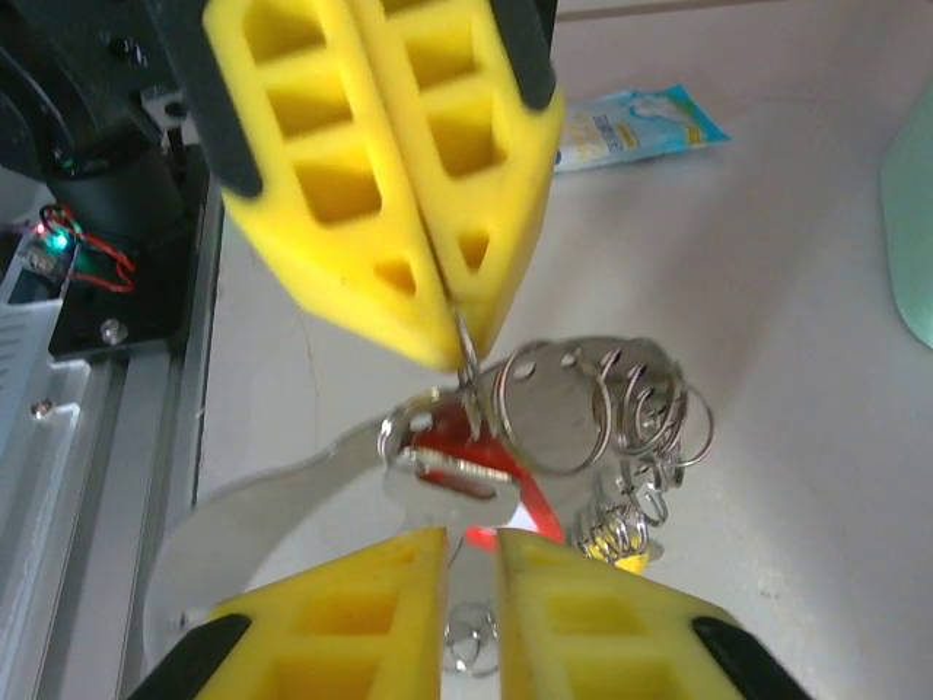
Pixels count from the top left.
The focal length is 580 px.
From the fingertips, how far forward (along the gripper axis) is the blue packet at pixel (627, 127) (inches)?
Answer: 14.7 inches.
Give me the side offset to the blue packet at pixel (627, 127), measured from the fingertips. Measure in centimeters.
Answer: Right 11.4 centimeters.
